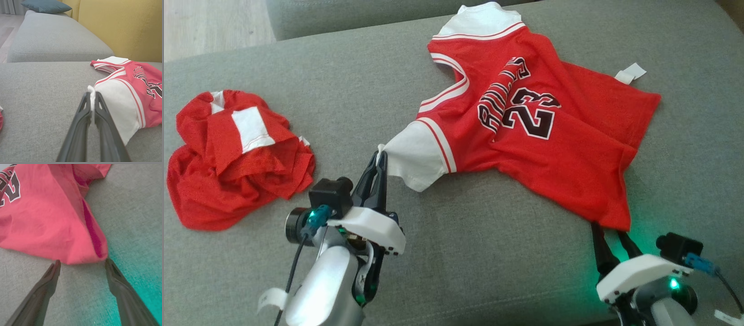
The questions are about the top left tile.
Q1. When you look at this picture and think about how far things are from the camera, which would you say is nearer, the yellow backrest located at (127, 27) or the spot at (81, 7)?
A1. The yellow backrest located at (127, 27).

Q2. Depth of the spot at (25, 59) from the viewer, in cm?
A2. 49 cm.

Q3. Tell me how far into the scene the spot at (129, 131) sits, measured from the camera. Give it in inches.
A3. 5 in.

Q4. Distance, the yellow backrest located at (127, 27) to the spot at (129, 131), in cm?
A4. 61 cm.

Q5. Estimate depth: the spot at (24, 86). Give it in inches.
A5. 10 in.

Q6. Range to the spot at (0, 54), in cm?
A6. 115 cm.

